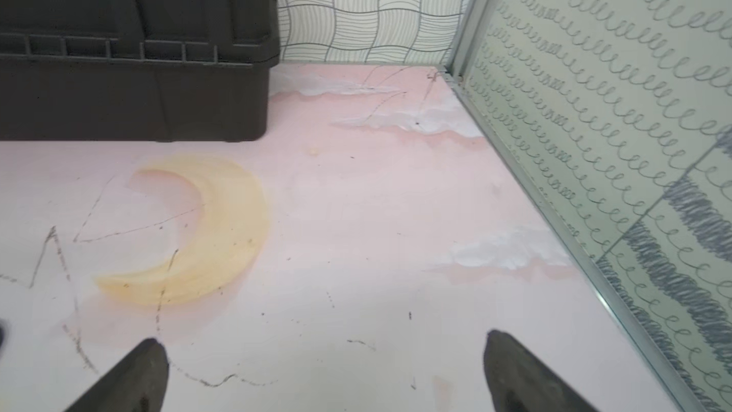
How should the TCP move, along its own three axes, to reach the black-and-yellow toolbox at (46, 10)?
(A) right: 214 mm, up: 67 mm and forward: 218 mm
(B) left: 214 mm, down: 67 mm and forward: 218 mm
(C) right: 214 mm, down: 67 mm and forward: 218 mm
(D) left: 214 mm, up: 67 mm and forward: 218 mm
(D) left: 214 mm, up: 67 mm and forward: 218 mm

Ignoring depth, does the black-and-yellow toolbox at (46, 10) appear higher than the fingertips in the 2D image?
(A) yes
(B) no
(A) yes

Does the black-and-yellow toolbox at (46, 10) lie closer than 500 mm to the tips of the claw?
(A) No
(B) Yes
(B) Yes

